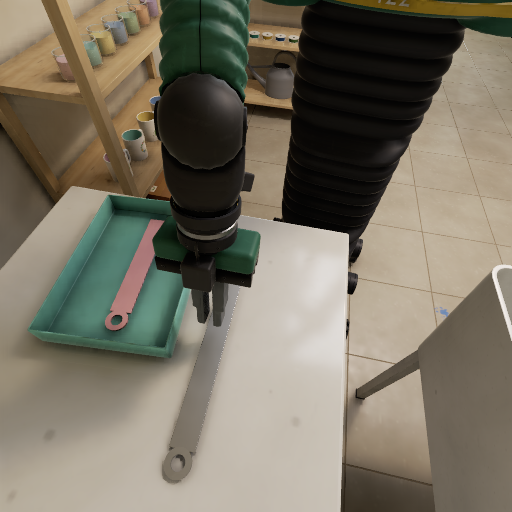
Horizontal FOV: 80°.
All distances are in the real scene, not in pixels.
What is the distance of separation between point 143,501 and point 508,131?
3223 mm

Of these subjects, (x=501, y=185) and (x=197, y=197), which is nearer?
(x=197, y=197)

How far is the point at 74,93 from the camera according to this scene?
30.88 inches

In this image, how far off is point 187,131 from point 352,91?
590mm

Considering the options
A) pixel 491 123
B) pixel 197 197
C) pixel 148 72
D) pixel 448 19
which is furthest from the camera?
pixel 491 123

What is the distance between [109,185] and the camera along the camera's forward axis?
3.733 feet

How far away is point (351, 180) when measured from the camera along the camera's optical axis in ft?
2.54

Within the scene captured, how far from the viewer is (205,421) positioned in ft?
1.32

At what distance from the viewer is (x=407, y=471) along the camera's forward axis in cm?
107.9

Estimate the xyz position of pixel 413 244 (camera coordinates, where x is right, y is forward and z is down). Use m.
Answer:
(0.878, 1.693, -0.064)

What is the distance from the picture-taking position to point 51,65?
2.859ft

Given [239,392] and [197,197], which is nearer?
[197,197]

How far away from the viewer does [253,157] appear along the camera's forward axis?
2104 millimetres

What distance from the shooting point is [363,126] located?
722mm

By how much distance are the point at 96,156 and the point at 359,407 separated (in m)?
1.46

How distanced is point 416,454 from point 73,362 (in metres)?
1.23

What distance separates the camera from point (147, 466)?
1.216 ft

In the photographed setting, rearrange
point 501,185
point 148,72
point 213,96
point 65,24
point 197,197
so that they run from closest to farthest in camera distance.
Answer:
point 213,96
point 197,197
point 65,24
point 148,72
point 501,185

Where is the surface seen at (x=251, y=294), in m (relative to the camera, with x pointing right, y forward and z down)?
(-0.008, 0.514, 0.065)

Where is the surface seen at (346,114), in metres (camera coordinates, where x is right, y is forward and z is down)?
(0.215, 0.722, -0.336)

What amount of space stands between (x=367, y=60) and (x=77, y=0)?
3.695 ft

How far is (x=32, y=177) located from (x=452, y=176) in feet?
7.69

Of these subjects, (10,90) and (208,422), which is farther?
(10,90)
